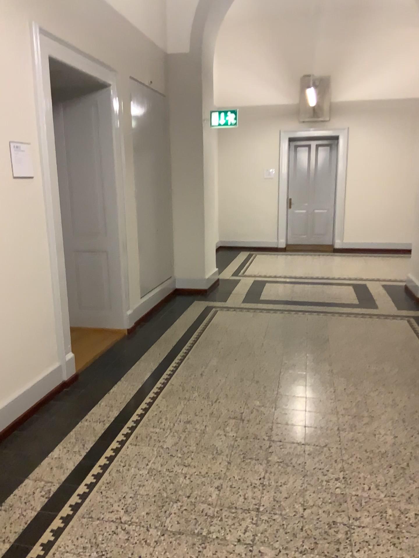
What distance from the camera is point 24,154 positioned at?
2.91 m

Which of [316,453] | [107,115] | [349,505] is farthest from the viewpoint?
[107,115]

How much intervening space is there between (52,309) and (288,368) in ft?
6.16

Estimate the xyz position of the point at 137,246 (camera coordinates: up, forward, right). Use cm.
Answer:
(28, 489, -75)

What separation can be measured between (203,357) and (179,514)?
188 cm

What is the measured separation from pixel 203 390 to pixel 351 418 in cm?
104

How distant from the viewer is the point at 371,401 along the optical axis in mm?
3156

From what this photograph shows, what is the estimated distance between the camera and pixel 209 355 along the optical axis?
400 centimetres

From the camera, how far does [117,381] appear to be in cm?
349

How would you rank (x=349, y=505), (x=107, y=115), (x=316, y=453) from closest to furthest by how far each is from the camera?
(x=349, y=505)
(x=316, y=453)
(x=107, y=115)

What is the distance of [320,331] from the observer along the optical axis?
4594 millimetres

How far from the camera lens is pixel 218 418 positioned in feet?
9.69

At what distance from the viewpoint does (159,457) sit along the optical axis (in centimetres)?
253

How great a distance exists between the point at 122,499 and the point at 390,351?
9.06 ft

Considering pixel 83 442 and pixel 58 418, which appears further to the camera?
pixel 58 418

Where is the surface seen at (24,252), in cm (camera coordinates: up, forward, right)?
(13, 299, -119)

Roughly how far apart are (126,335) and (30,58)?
254 centimetres

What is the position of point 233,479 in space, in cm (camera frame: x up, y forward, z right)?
(-105, 234, 13)

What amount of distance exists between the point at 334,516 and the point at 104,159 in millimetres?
3451

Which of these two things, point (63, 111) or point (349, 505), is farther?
point (63, 111)

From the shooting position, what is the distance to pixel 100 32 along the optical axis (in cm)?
396

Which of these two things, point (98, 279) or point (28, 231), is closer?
point (28, 231)

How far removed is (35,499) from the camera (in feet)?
7.21
